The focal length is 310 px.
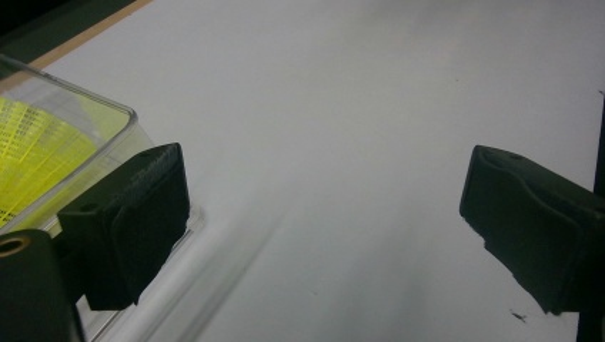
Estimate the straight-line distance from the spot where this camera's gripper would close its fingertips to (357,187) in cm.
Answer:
7.3

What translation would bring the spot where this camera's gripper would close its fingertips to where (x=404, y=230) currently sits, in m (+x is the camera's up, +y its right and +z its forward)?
(-0.028, 0.043, 0.048)

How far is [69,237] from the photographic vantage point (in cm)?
6.1

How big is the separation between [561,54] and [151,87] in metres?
0.336

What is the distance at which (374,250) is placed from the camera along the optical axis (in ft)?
0.509

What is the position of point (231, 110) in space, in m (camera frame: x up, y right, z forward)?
(0.049, -0.056, 0.247)

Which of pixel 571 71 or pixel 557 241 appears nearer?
pixel 557 241

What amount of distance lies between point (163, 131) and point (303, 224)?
14.5 cm

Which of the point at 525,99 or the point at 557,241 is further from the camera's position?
the point at 525,99

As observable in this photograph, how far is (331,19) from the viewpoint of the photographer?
1.030ft

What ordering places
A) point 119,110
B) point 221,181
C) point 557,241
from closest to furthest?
1. point 557,241
2. point 119,110
3. point 221,181

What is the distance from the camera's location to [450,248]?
0.149 metres

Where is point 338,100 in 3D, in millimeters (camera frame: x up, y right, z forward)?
(53, 27, 232)

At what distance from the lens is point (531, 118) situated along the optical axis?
191mm

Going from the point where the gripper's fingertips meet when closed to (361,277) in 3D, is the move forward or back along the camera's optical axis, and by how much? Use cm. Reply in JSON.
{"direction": "forward", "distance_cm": 3.6}

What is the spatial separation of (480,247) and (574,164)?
3.01 inches

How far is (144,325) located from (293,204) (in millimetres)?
96

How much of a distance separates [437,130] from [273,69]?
15.1 centimetres

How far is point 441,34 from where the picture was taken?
264 millimetres

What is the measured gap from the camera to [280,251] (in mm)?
163

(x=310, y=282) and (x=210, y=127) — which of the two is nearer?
(x=310, y=282)

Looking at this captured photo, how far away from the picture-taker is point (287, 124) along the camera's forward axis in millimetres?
224

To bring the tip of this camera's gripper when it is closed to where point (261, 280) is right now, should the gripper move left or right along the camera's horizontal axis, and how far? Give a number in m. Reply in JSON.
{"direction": "left", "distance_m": 0.030}

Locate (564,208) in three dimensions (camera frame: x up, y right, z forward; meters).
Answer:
(-0.008, 0.053, 0.062)

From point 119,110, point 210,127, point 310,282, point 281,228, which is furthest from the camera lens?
point 210,127

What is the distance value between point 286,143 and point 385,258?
0.102m

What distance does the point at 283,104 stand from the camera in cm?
24.0
